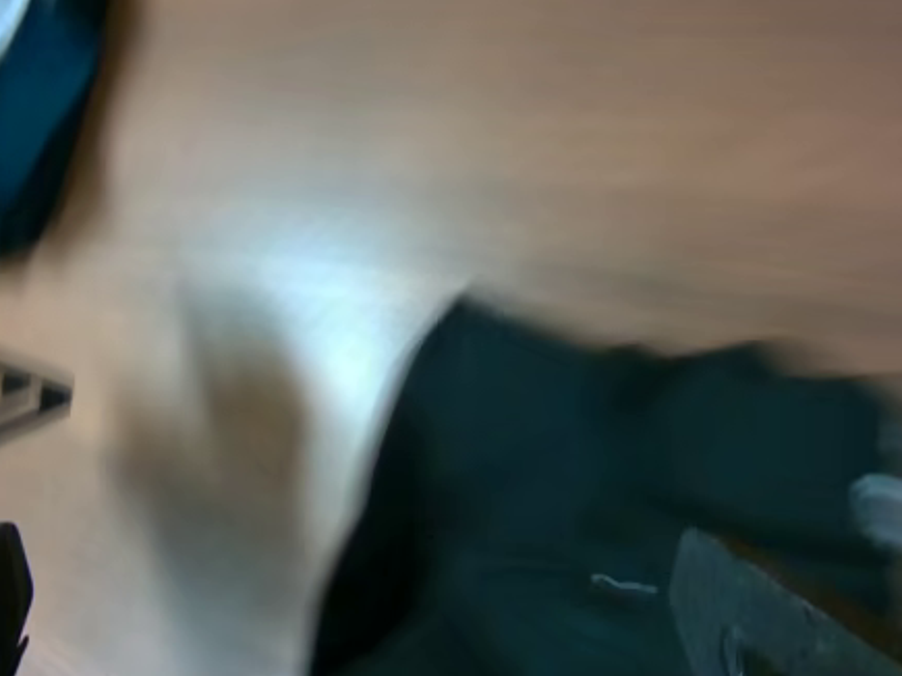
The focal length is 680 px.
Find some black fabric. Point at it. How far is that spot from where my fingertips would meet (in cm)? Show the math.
Where the fingertips would meet: pixel (363, 559), depth ≈ 9.5 cm
Black fabric: pixel (567, 451), depth ≈ 29.8 cm
Ahead = object depth - fingertip depth = 29.8 - 9.5 = 20.3 cm
Right of the fingertips ≈ 9.0 cm
Down from the fingertips ≈ 2.6 cm
Distance = √(ahead² + right² + down²) = √(20.3² + 9.0² + 2.6²) = 22.4 cm
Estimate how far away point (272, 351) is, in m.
0.39
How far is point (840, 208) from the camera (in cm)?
26.7
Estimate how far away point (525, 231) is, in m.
0.33
